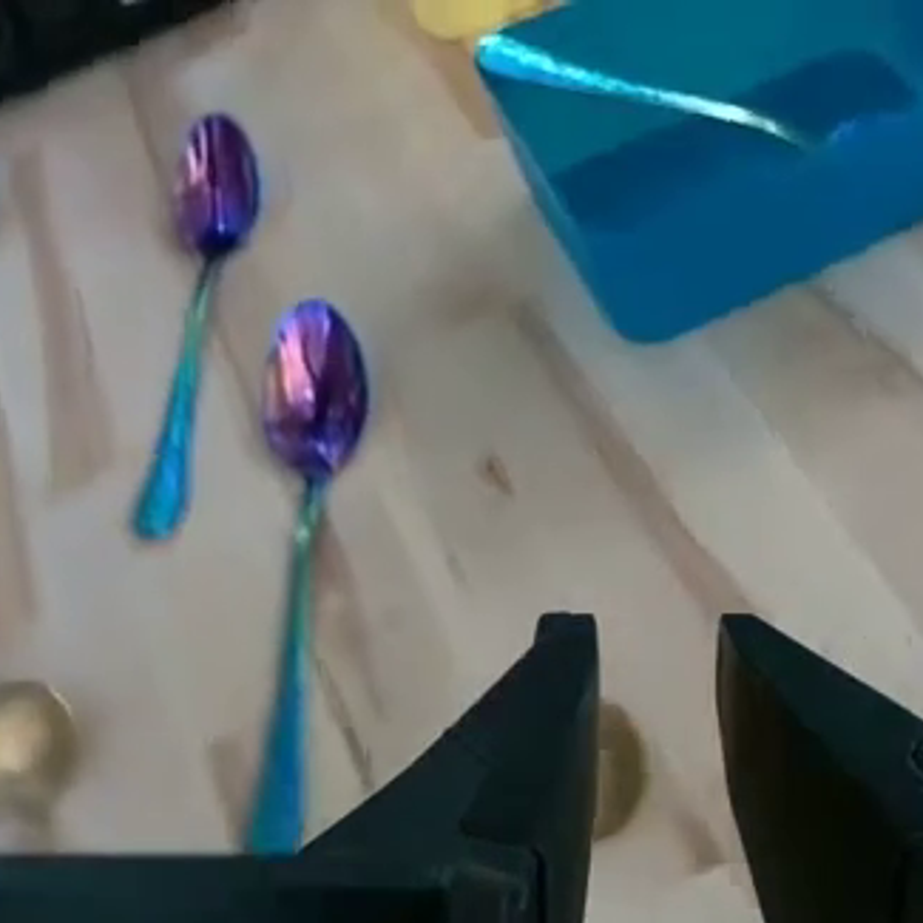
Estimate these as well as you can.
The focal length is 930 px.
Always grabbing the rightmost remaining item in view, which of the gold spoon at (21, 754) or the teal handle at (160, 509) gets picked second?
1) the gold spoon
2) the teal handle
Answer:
1
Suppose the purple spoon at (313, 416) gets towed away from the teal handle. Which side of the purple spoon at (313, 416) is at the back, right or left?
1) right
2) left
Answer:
2
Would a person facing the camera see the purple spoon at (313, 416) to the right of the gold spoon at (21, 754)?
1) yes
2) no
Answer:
2
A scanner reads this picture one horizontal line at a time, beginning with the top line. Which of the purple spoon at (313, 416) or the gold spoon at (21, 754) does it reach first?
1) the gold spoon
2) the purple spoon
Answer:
2
